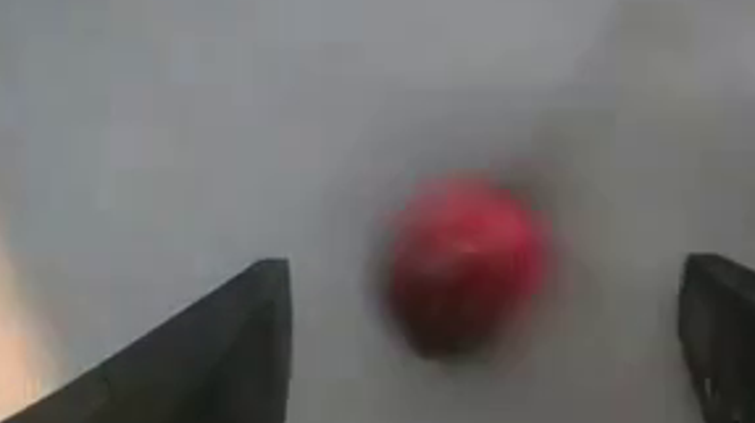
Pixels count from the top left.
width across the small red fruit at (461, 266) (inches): 1.0
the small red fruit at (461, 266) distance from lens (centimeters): 11.1
